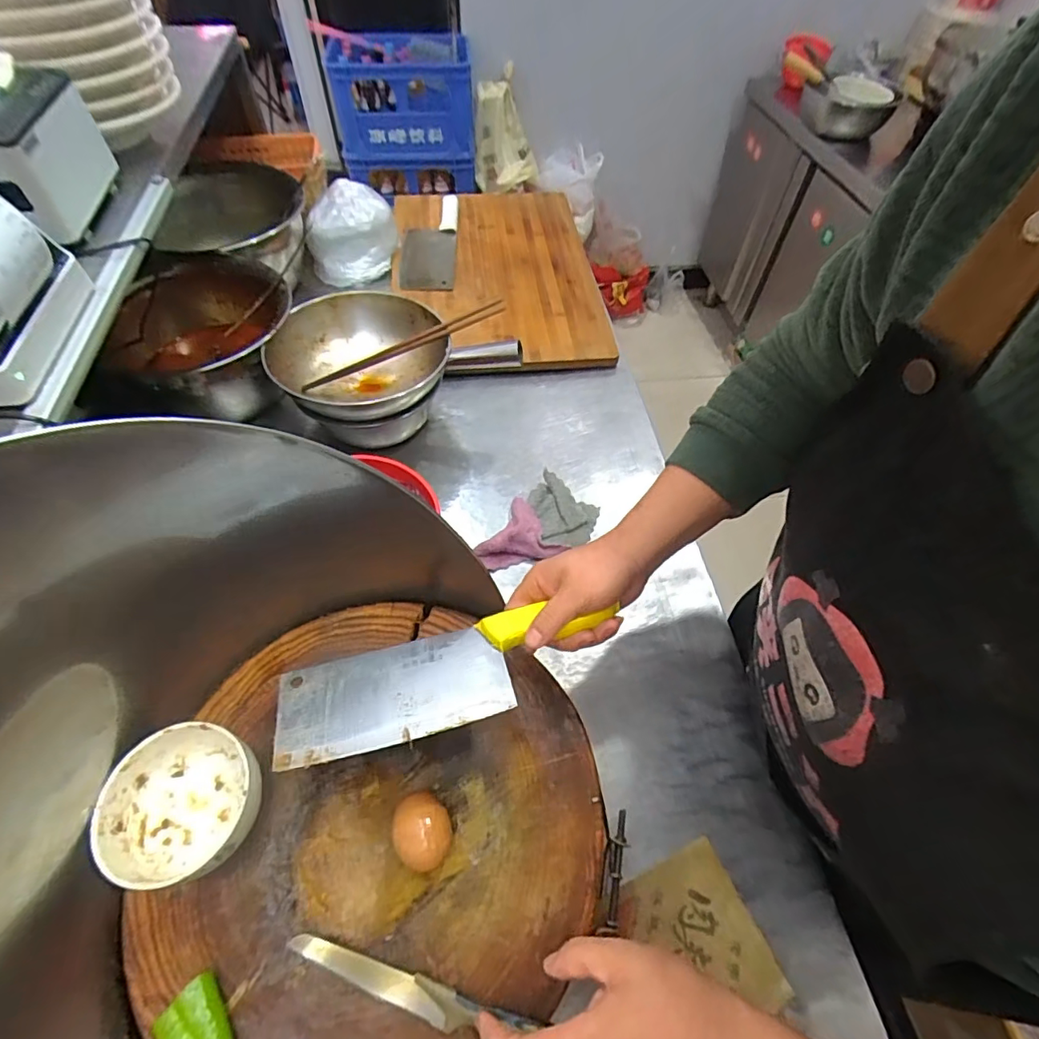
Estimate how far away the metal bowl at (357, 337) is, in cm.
72.3
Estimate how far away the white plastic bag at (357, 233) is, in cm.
96.7
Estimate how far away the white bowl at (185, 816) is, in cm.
40.7
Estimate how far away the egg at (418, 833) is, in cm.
40.5
